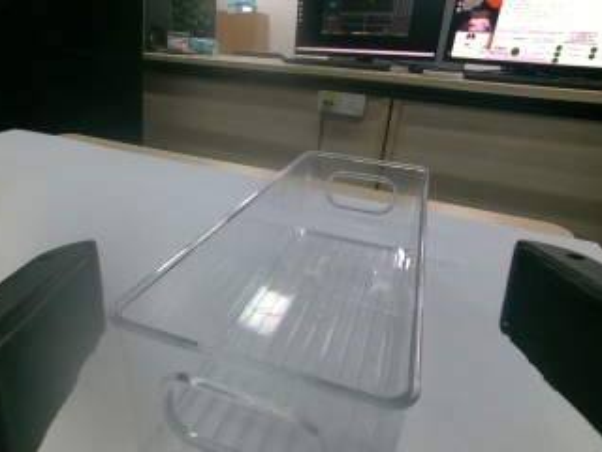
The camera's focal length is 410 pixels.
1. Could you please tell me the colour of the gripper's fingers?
Black
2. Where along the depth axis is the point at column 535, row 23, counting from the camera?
152.0 cm
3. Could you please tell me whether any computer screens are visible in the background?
Yes, there are
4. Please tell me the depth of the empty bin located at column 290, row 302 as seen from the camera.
27.3 cm
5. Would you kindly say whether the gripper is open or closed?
It is open
